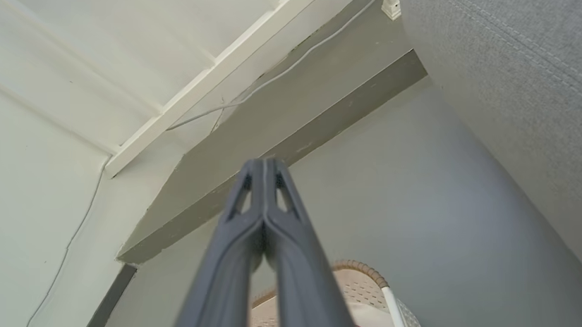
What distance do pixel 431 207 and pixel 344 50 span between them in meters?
0.407

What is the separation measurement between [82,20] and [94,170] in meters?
0.402

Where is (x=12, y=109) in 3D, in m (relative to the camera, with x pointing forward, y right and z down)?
(0.739, -0.665, -0.127)

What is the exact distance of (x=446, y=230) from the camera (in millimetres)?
507

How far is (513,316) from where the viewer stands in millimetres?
413

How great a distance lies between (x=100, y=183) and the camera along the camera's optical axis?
898mm

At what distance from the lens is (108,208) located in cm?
92.4

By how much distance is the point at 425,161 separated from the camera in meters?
0.585

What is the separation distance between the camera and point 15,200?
770 mm

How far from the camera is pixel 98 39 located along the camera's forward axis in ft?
2.797

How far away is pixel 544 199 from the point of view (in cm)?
27.4

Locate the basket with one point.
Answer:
(365,286)

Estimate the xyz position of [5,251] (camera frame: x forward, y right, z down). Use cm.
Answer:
(77.0, -69.5, 22.0)

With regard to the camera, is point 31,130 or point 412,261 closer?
point 412,261

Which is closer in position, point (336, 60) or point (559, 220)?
point (559, 220)

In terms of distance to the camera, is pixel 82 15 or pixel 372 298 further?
pixel 82 15

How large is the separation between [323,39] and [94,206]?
75.6 centimetres

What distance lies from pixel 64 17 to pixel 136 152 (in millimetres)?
396
